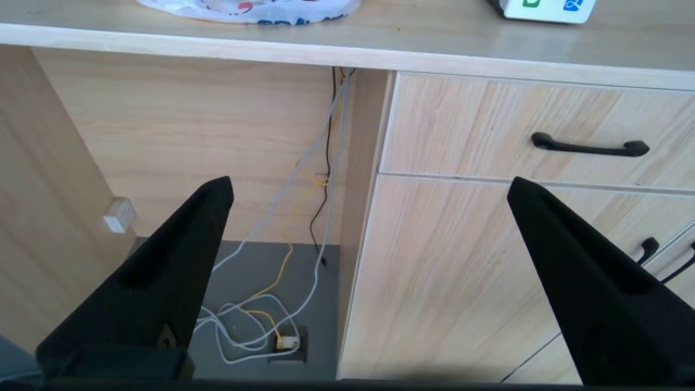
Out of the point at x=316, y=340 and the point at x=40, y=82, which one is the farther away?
The point at x=316, y=340
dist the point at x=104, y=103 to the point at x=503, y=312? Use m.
1.047 meters
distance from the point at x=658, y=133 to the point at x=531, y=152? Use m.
0.129 meters
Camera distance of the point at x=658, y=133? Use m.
0.400 meters
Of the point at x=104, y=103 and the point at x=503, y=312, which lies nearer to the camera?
The point at x=503, y=312
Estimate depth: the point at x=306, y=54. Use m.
0.331 meters
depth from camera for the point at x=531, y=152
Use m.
0.419 meters
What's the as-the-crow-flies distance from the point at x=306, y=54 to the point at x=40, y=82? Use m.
0.886 meters
